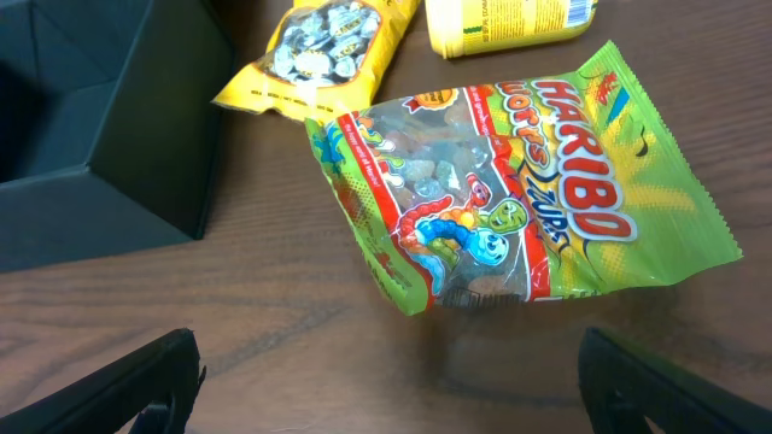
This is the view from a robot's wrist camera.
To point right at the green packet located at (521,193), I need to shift 0.062 meters to the right and 0.007 meters up.
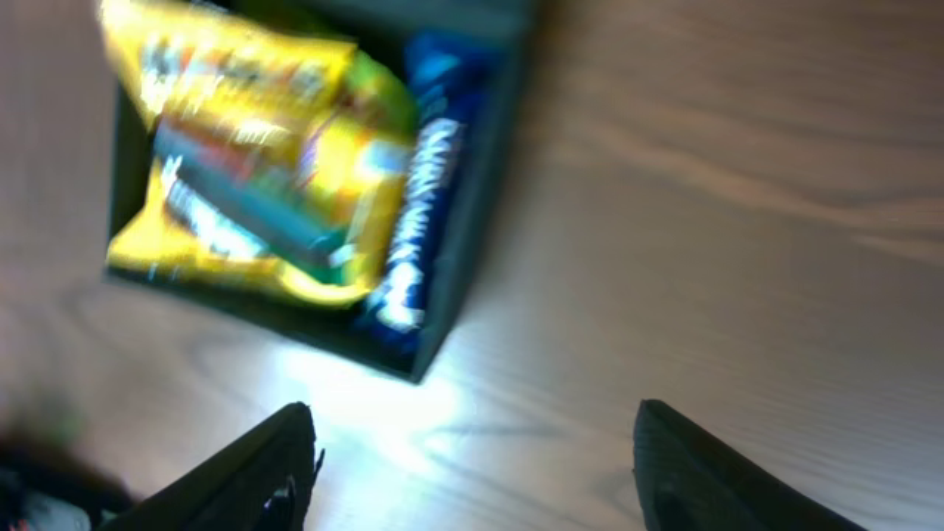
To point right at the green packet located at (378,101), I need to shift 0.050 meters to the left and 0.043 meters up.
